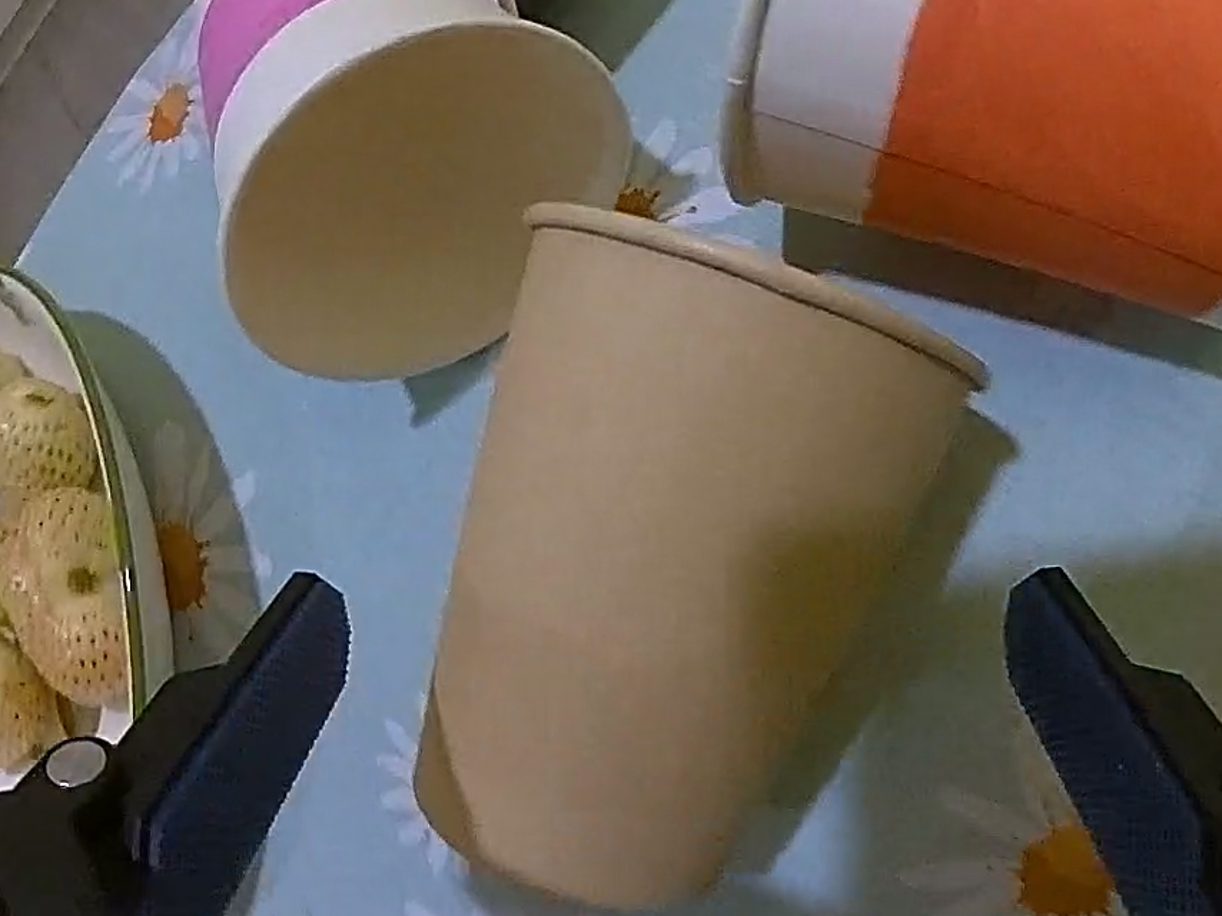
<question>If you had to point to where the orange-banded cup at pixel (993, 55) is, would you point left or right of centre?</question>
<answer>right</answer>
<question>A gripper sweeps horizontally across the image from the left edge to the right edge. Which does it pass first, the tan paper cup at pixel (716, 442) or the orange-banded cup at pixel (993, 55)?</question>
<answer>the tan paper cup</answer>
